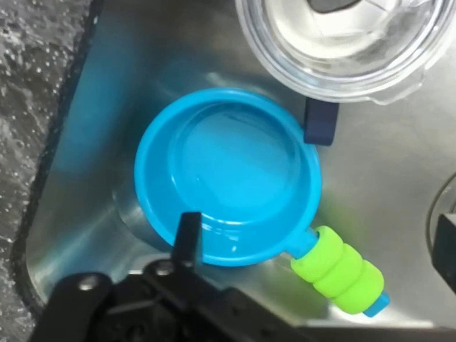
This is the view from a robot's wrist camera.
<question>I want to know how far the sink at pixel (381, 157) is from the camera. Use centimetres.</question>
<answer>29.9 centimetres from the camera.</answer>
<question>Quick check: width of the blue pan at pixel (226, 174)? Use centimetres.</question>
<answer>Approximately 12.0 centimetres.</answer>
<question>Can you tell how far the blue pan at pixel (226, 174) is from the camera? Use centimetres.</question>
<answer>It's 31.3 centimetres away.</answer>
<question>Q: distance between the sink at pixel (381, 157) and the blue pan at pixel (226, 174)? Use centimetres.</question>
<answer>Roughly 11.0 centimetres in a straight line.</answer>
